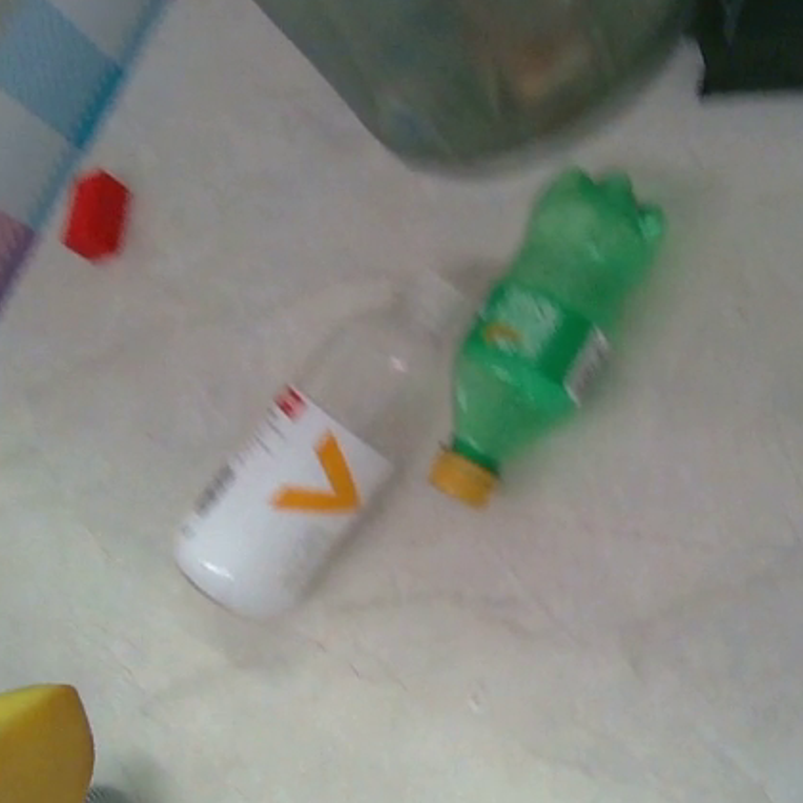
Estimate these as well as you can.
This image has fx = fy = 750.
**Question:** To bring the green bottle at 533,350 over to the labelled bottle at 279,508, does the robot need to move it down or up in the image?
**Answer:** down

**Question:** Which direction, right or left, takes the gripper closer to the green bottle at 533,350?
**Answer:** right

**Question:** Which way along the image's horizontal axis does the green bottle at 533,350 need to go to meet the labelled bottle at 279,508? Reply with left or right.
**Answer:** left

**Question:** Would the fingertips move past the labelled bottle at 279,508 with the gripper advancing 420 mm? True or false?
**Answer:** True.

